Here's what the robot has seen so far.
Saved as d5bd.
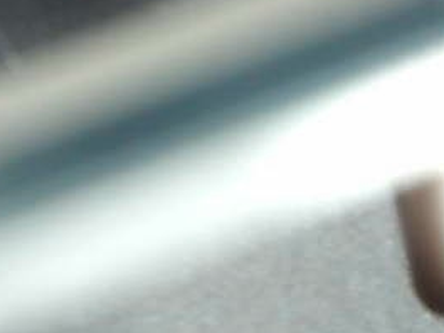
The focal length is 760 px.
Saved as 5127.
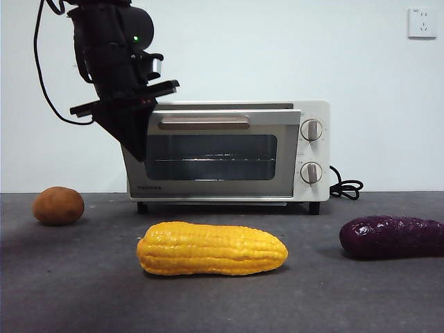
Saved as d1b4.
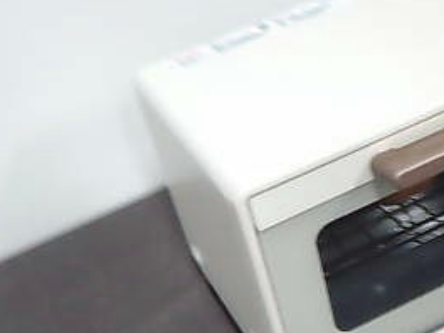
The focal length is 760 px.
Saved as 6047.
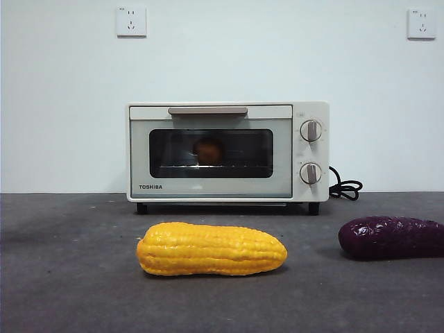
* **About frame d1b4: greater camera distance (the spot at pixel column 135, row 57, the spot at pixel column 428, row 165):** the spot at pixel column 135, row 57
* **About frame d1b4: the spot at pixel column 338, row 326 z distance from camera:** 47.7 centimeters
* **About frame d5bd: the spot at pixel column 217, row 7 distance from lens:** 23.5 centimeters
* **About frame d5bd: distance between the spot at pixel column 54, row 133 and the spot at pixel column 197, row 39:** 5.1 centimeters
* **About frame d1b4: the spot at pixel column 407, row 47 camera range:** 49.1 centimeters
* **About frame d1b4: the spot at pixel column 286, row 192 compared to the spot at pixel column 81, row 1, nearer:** the spot at pixel column 286, row 192
